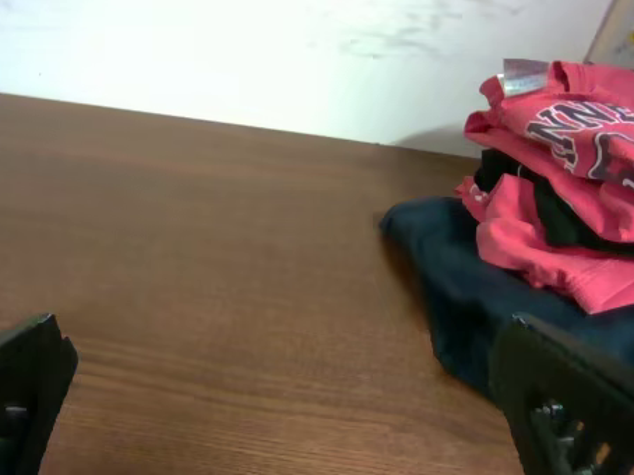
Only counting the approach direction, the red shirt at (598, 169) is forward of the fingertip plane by 21 cm.
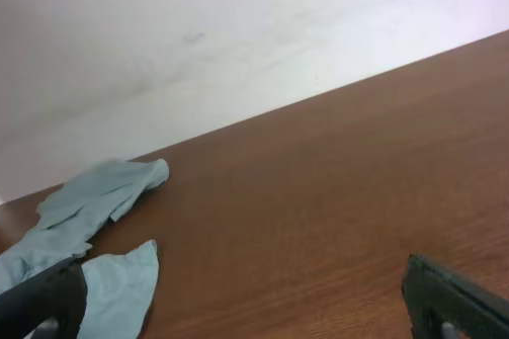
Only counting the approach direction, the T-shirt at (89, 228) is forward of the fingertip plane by 28 cm.
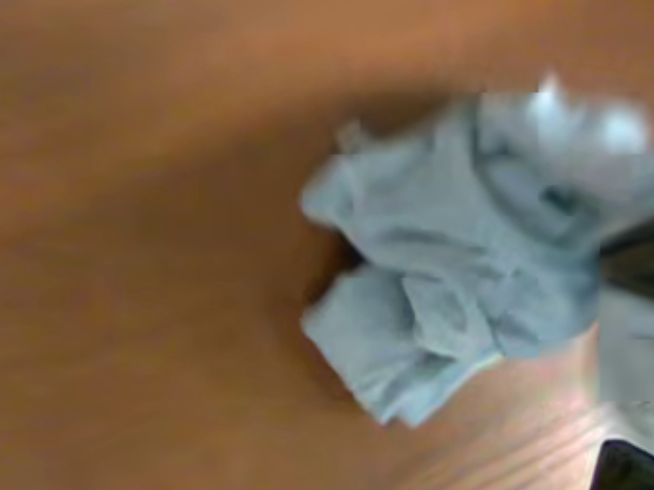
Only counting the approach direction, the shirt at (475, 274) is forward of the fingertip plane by 23 cm.
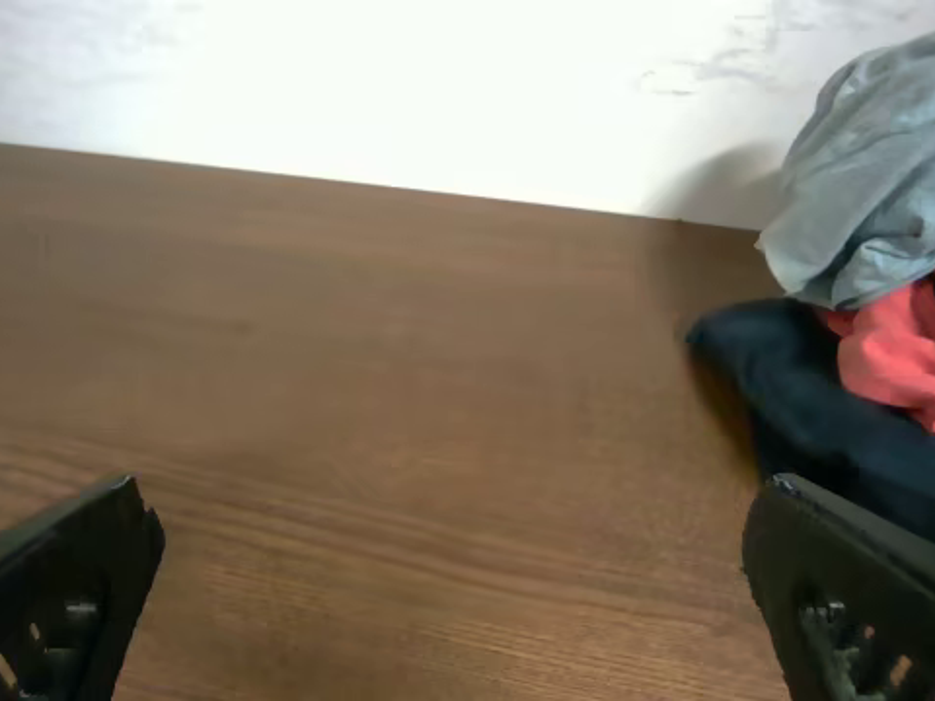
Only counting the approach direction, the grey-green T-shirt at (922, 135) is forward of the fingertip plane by 25 cm.
